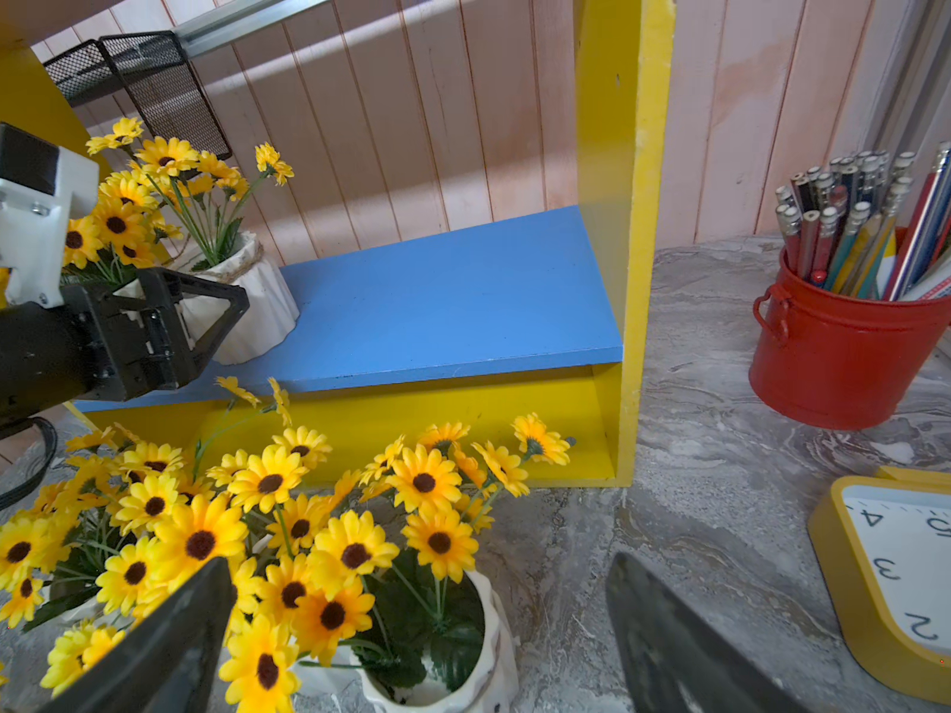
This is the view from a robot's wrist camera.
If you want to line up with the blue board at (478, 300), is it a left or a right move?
Going by the photo, right.

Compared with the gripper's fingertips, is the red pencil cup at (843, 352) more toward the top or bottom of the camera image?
The red pencil cup at (843, 352) is closer to the top edge than the gripper's fingertips.

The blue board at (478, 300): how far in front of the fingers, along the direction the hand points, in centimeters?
About 25.0 centimeters, forward only.

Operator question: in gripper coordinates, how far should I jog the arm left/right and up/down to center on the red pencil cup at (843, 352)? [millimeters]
It's 296 millimeters right and 38 millimeters down.

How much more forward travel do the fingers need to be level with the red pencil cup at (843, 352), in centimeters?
About 19.1 centimeters along the axis.

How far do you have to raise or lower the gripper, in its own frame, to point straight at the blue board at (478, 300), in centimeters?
Shift 2.4 centimeters down.

